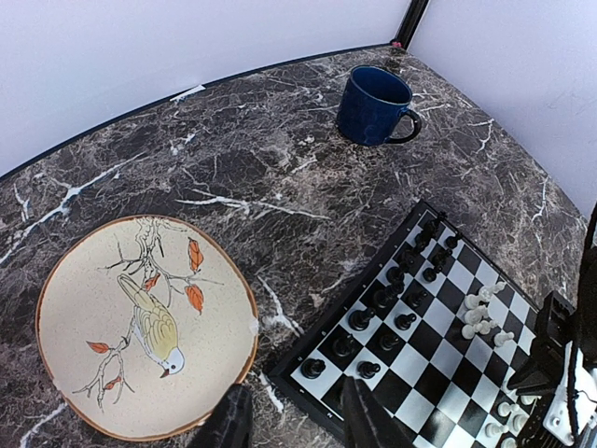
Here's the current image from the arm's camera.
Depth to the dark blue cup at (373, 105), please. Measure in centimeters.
Approx. 37.3 cm
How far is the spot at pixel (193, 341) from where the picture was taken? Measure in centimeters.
Approx. 25.4 cm
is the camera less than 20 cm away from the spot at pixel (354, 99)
Nope
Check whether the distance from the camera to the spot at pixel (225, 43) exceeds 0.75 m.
Nope
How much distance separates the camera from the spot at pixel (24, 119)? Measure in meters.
Approx. 0.297 m
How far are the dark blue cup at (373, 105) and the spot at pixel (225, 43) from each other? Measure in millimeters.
Approx. 255 mm
